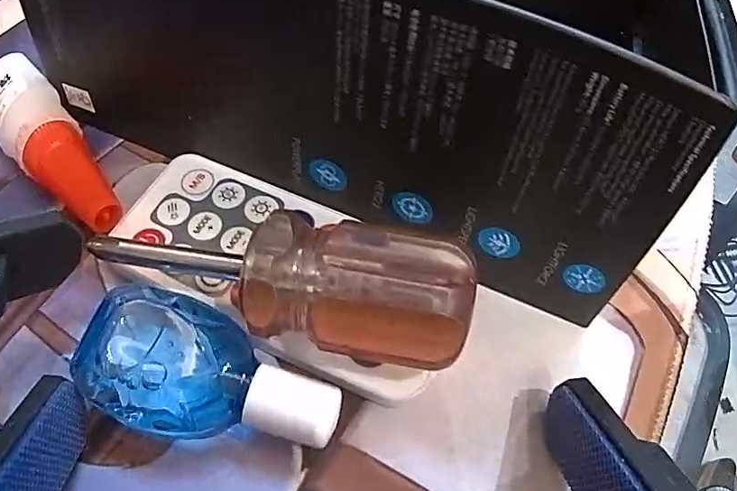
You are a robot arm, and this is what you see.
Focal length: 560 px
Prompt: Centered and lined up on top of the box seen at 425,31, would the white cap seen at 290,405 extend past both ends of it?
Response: no

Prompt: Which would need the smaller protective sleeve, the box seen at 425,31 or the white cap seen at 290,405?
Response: the white cap

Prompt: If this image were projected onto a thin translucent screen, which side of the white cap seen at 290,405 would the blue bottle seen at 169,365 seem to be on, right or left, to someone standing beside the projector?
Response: left

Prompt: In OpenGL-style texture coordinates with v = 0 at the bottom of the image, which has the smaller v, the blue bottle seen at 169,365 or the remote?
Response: the blue bottle

